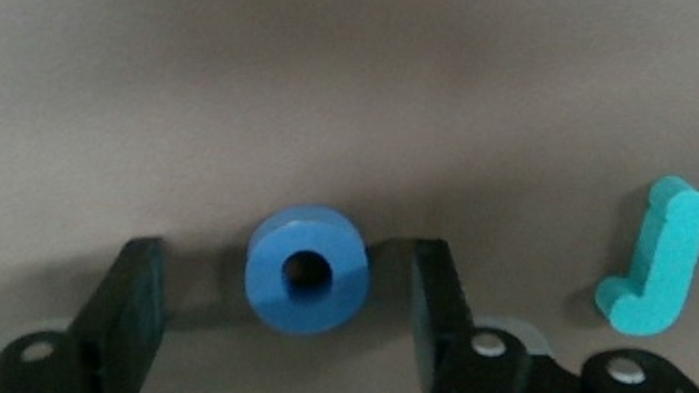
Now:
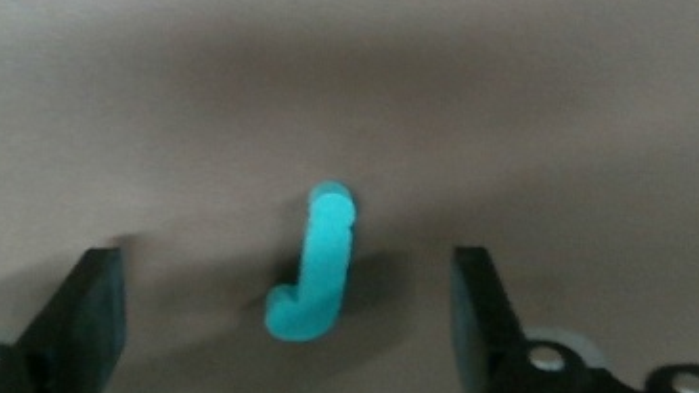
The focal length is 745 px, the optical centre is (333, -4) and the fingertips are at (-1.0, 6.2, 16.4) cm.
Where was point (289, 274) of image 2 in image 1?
[620, 268]
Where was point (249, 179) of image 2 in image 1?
[592, 170]
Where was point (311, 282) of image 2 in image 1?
[659, 278]
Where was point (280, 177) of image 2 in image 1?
[620, 170]
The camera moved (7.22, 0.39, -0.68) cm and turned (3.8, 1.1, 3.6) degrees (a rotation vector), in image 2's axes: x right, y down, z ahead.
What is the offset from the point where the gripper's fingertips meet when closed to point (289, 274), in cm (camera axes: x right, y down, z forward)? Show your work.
In image 1: (620, 268)
Lens distortion: small
Corrected for the turn = (620, 268) rotated by (-3.8, -1.1, -3.6) degrees = (629, 304)
Parallax in x = 629 - 289 = 340 px
Pixels from centre = 629 - 333 = 296 px
Depth = (focal length × move right - pixels from centre × move ahead) / parallax = (745 × 7.22 - 296 × (-0.68)) / 340 = (5378.9 - (-201.28)) / 340 = 5580.18 / 340 = 16.4 cm
Right of the camera = (x - centre x) × depth / focal length = (289 - 333) × 16.4 / 745 = -1.0 cm
Down from the camera = (y - centre y) × depth / focal length = (274 - (-4)) × 16.4 / 745 = 6.1 cm
From the fingertips = (right, down, depth) - fingertips = (-1.0, 6.1, 16.4) - (-1.0, 6.2, 16.4) = (0.0, -0.1, 0.0) cm
Between the fingers? yes
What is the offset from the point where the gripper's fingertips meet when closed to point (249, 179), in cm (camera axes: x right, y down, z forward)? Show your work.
In image 1: (592, 170)
Lens distortion: small
Corrected for the turn = (592, 170) rotated by (-3.8, -1.1, -3.6) degrees = (592, 205)
Parallax in x = 592 - 249 = 343 px
Pixels from centre = 592 - 333 = 259 px
Depth = (focal length × move right - pixels from centre × move ahead) / parallax = (745 × 7.22 - 259 × (-0.68)) / 343 = (5378.9 - (-176.12)) / 343 = 5555.02 / 343 = 16.2 cm
Right of the camera = (x - centre x) × depth / focal length = (249 - 333) × 16.2 / 745 = -1.8 cm
Down from the camera = (y - centre y) × depth / focal length = (179 - (-4)) × 16.2 / 745 = 4.0 cm
From the fingertips = (right, down, depth) - fingertips = (-1.8, 4.0, 16.2) - (-1.0, 6.2, 16.4) = (-0.8, -2.2, -0.2) cm
Between the fingers? no
